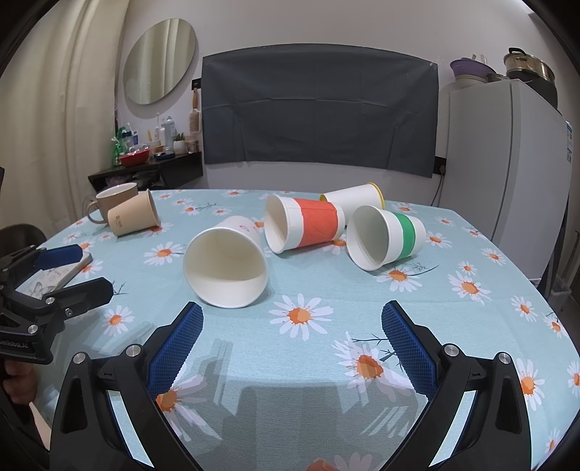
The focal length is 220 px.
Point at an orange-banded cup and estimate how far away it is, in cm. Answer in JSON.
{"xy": [294, 223], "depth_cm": 24.4}
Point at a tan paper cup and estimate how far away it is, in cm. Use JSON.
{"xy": [133, 215], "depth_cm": 30.3}
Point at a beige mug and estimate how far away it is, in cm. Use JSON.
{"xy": [109, 198], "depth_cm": 31.9}
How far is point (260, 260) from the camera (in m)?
0.182
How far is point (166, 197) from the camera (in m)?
0.521
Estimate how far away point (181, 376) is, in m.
0.124
